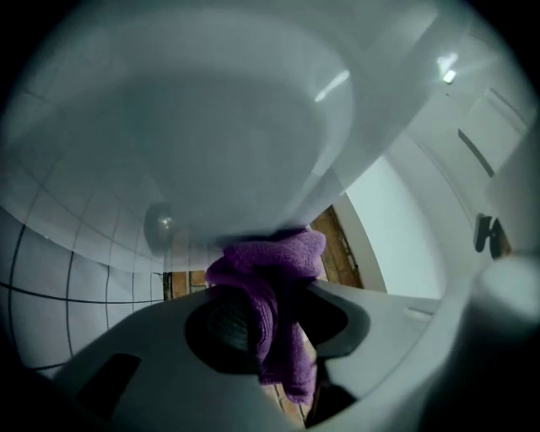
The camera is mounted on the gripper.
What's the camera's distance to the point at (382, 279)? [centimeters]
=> 36.0
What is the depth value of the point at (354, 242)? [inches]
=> 18.1
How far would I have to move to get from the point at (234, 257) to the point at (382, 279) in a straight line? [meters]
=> 0.562
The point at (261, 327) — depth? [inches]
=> 2.8
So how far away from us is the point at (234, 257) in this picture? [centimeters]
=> 7.8
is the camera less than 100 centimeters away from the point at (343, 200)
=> yes
